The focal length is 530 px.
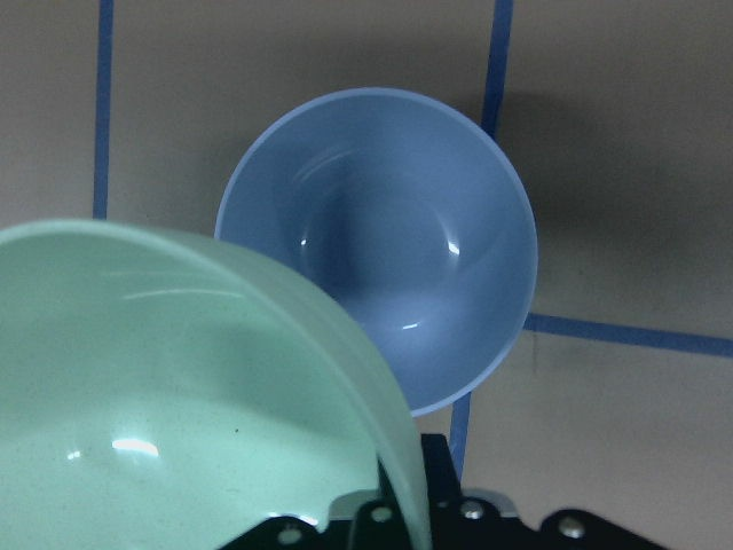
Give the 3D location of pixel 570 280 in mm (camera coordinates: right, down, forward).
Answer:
(113, 2, 298)

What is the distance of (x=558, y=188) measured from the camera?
293 millimetres

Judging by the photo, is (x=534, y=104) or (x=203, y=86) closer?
(x=534, y=104)

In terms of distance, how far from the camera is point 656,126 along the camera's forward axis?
28.2 cm

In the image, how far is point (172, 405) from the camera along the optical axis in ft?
0.611

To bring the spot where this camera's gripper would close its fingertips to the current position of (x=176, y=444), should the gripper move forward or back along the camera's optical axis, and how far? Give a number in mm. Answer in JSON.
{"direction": "forward", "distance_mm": 27}

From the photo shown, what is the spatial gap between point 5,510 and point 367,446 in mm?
117

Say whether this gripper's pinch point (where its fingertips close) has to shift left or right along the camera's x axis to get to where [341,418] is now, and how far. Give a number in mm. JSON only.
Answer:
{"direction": "left", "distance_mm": 21}

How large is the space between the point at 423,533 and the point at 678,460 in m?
0.254

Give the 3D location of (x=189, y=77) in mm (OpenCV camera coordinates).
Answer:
(-110, -122, 324)

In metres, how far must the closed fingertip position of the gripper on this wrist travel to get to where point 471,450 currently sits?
0.171

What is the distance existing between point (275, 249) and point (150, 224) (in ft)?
0.343

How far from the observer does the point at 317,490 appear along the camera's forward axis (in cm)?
18.1

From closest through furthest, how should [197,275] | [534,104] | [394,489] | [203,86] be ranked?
[394,489] < [197,275] < [534,104] < [203,86]

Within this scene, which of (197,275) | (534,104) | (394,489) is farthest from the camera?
(534,104)

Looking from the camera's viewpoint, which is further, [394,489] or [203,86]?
[203,86]

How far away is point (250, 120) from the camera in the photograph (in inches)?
12.59

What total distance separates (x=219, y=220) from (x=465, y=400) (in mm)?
175

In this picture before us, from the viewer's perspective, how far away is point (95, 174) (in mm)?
341

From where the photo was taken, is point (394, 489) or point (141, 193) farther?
point (141, 193)

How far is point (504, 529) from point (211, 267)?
92mm

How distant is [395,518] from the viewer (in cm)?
11.1

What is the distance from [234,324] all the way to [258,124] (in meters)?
0.181

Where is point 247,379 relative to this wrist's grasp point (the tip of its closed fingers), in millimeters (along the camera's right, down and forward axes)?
(-54, -23, 20)

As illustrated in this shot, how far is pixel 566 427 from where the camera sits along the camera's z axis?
307mm

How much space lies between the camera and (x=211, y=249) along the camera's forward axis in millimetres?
146

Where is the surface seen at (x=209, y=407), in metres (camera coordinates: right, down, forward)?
(-0.056, 0.045, 0.185)
